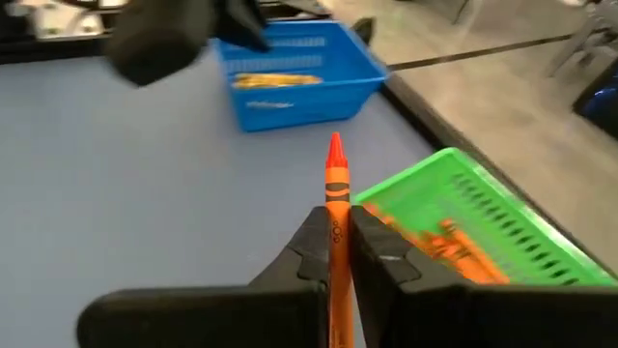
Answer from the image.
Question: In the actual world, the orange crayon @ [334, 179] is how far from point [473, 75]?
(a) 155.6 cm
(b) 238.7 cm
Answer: (b) 238.7 cm

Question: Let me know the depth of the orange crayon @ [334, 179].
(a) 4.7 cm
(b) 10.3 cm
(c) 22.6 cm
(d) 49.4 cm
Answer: (b) 10.3 cm

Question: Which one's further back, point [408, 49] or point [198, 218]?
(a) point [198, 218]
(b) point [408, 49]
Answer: (b) point [408, 49]

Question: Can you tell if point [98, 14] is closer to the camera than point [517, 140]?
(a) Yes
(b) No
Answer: (a) Yes

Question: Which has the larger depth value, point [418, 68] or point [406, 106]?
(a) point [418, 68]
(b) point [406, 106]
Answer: (a) point [418, 68]

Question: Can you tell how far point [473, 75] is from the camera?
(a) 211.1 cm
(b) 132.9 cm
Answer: (a) 211.1 cm

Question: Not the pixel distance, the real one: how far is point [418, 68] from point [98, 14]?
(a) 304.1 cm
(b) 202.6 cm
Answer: (b) 202.6 cm

